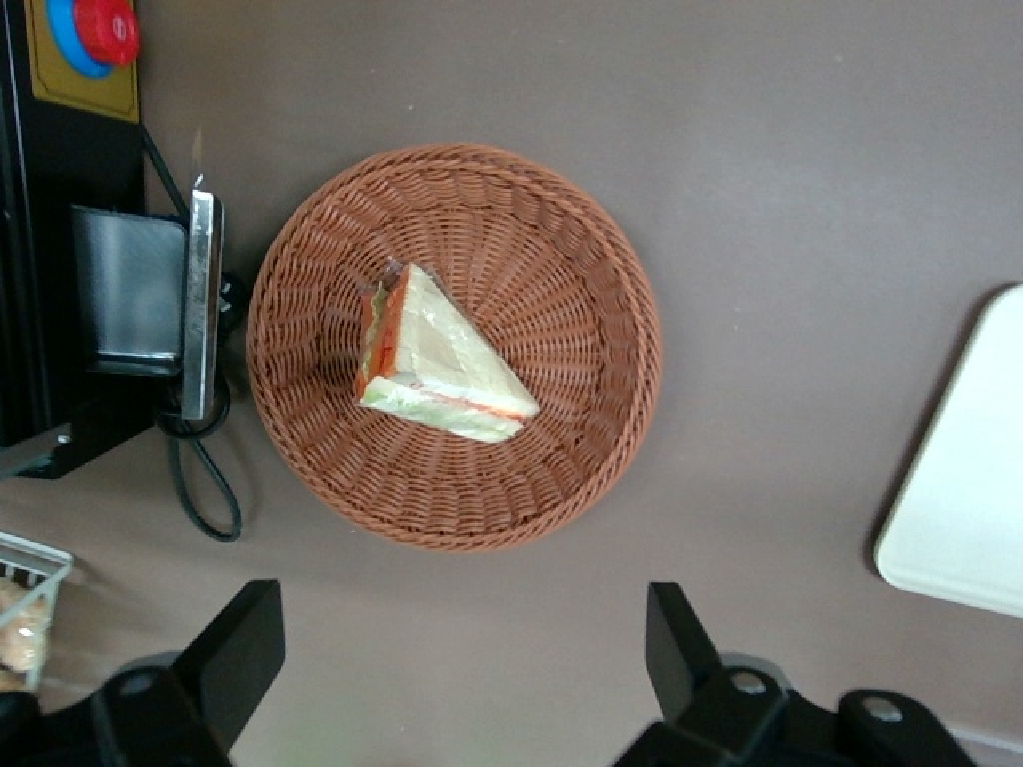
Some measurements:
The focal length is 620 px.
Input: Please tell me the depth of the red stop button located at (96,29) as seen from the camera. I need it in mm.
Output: Close to 360 mm.
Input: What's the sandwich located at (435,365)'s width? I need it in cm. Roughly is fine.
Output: Around 12 cm, I'd say.
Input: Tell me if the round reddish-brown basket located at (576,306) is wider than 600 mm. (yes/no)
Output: no
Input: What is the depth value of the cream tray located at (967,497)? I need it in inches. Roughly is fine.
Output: Somewhere near 20 in.
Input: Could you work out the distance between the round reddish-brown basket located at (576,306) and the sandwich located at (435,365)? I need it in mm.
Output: Around 131 mm, point to point.
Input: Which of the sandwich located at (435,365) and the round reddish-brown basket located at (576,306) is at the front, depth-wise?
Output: Closer: the sandwich
